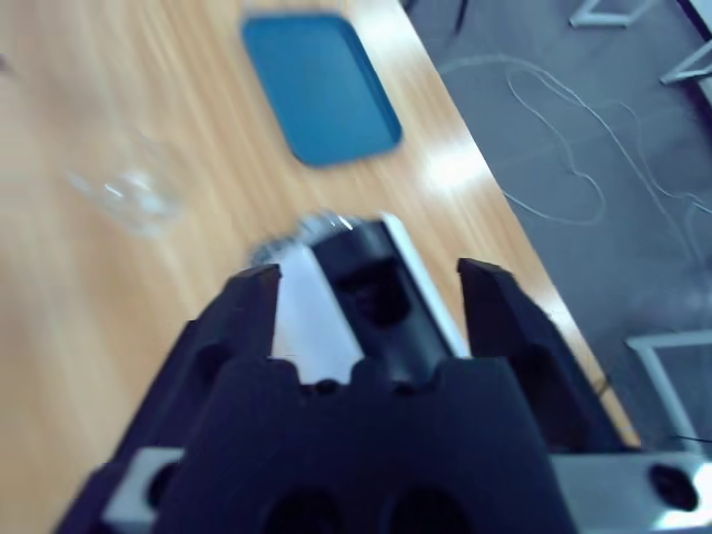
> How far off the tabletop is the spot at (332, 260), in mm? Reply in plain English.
It's 221 mm up.
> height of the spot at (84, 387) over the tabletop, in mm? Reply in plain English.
Its height is 0 mm.
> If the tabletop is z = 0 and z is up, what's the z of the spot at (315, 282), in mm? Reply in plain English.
It's 216 mm up.
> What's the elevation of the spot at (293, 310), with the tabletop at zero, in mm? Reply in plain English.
It's 200 mm up.
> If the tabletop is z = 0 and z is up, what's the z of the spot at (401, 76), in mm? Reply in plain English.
It's 0 mm up.
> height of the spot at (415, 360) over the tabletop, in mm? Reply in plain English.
Its height is 223 mm.
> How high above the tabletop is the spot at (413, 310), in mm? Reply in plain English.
Its height is 220 mm.
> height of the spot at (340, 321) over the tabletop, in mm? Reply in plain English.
It's 217 mm up.
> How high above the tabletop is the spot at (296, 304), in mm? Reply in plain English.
Its height is 204 mm.
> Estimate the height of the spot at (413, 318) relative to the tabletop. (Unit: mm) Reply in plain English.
Its height is 221 mm.
